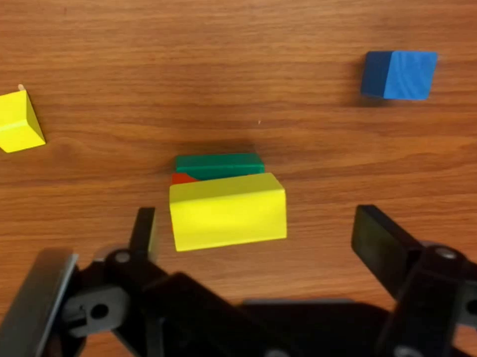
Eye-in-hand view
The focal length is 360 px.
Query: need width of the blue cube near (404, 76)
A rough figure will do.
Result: 0.03 meters
